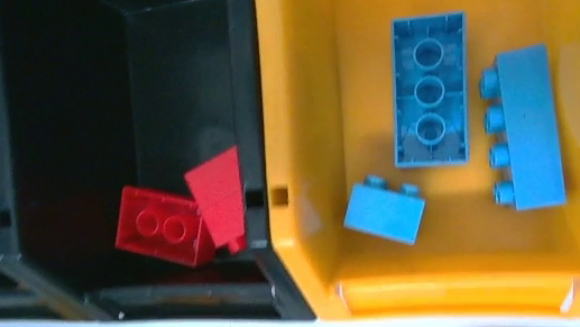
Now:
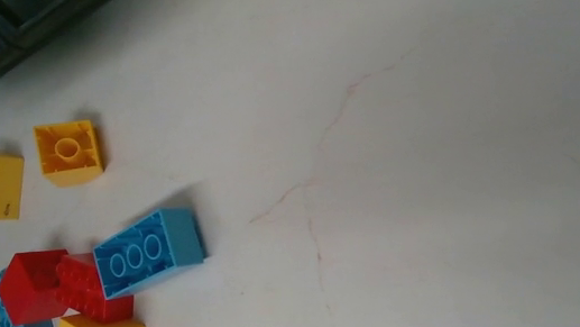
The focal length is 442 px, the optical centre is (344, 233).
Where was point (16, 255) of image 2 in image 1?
out of view
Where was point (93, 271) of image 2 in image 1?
out of view
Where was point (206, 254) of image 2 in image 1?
out of view
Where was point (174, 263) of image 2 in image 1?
out of view
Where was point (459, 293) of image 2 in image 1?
out of view
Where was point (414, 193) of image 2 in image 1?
out of view
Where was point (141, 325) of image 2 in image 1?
out of view
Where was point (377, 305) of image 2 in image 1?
out of view
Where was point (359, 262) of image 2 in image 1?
out of view
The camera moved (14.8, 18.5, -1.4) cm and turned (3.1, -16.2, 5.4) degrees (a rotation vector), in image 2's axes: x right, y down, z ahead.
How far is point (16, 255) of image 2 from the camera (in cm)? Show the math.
In image 1: out of view, so can't triangulate
Depth by eye ≈ 27.9 cm
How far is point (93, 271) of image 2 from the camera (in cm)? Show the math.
In image 1: out of view, so can't triangulate
Depth by eye ≈ 25.8 cm
